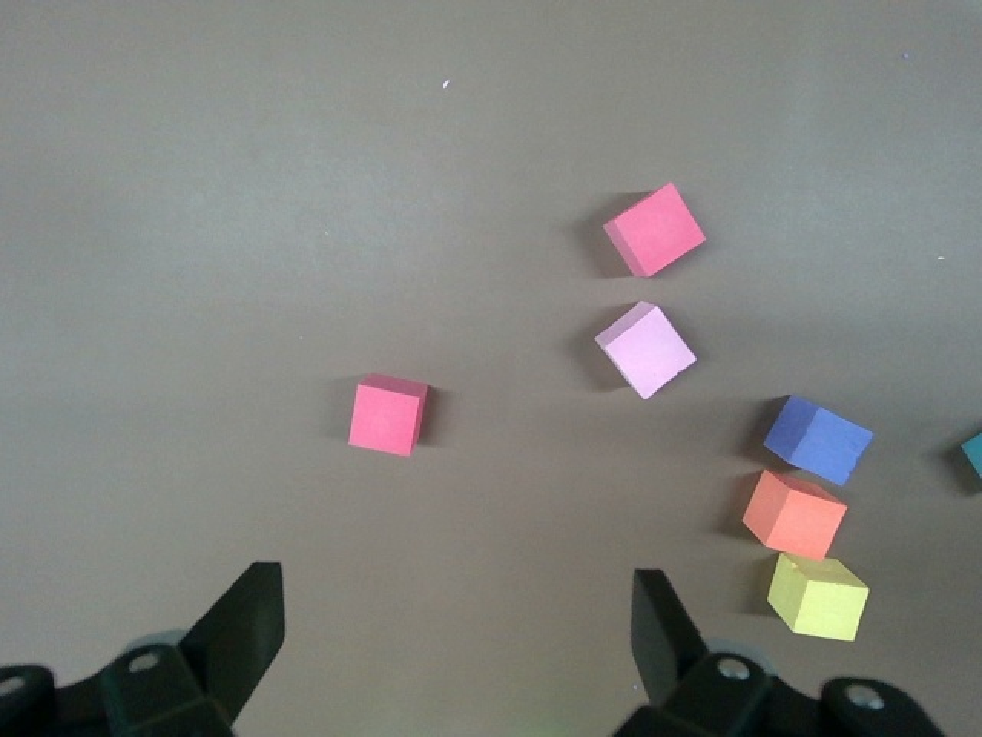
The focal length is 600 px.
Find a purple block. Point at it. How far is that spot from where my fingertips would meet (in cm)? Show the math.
Where the fingertips would meet: pixel (458, 600), depth ≈ 16.4 cm
Purple block: pixel (642, 344), depth ≈ 53.8 cm
Forward = object depth - fingertip depth = 53.8 - 16.4 = 37.4 cm
Right of the fingertips ≈ 14.3 cm
Down from the fingertips ≈ -9.0 cm
Total distance = sqrt(forward^2 + right^2 + down^2) = sqrt(37.4^2 + 14.3^2 + (-9.0)^2) = 41.0 cm
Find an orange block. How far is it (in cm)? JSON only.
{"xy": [792, 515], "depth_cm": 56.6}
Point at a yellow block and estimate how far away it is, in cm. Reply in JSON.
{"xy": [817, 594], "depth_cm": 57.9}
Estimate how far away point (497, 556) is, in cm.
64.2
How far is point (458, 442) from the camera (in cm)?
62.0
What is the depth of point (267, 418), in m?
0.619
